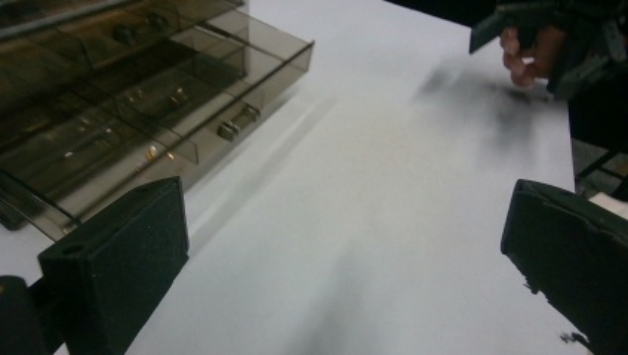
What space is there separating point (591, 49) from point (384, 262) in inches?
10.70

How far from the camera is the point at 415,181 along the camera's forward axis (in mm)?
264

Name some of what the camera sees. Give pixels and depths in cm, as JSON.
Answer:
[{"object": "box", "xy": [111, 111], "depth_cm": 20.4}]

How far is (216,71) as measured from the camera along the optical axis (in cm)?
28.1

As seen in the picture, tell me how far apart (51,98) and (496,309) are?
0.964ft

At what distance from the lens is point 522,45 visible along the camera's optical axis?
0.334m

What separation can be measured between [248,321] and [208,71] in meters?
0.200

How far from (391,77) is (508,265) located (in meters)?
0.239

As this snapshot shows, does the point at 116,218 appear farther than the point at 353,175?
No

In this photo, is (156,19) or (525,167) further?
(525,167)

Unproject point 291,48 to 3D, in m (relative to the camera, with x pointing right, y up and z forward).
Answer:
(-0.019, 0.113, 0.280)

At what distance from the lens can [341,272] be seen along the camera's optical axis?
0.655 feet

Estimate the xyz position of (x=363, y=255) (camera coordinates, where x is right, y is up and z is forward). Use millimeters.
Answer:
(34, -51, 211)

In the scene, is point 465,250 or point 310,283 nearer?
point 310,283

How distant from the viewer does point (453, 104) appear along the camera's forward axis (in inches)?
13.90

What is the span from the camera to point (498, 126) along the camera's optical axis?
1.102 feet

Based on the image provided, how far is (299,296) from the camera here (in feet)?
0.610

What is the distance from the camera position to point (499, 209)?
257 mm
